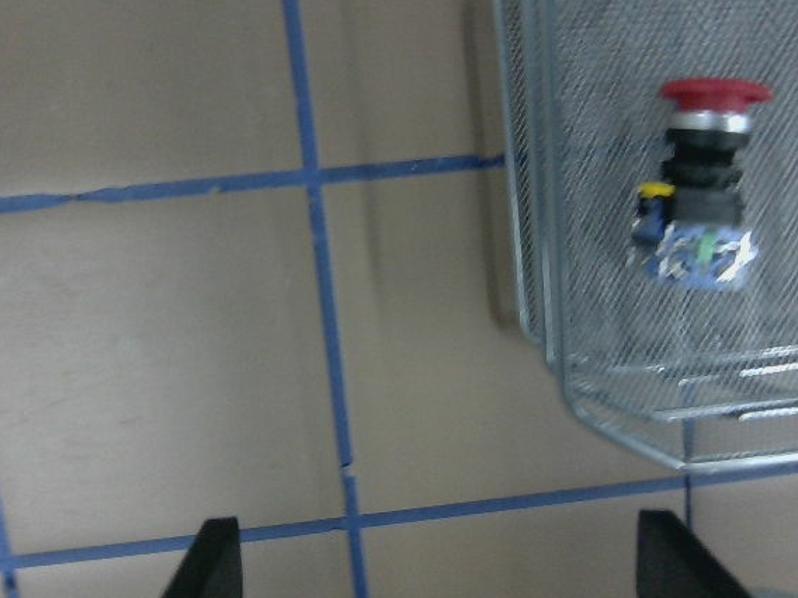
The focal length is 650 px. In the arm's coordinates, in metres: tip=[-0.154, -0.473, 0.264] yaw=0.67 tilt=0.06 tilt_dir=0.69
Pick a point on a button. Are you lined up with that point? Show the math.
Button: pixel (704, 167)
Spot straight below the gripper: (379, 335)
Error right in the image ≈ 0.179 m
Error up in the image ≈ 0.100 m
Image right, in the arm's axes = (cos(yaw), sin(yaw)) = (cos(0.67), sin(0.67)) = (0.784, 0.621)
Image up, in the arm's axes = (-sin(yaw), cos(yaw)) = (-0.621, 0.784)
Move = error right × image right + error up × image up = 0.179 × (0.784, 0.621) + 0.100 × (-0.621, 0.784) = (0.078, 0.190) m
Target = tip + move = (-0.154, -0.473) + (0.078, 0.190) = (-0.076, -0.283) m
Length of the move = √(0.078² + 0.190²) = 0.205 m
Lined up (within 0.02 m)? 0.205 ≥ 0.02, so no
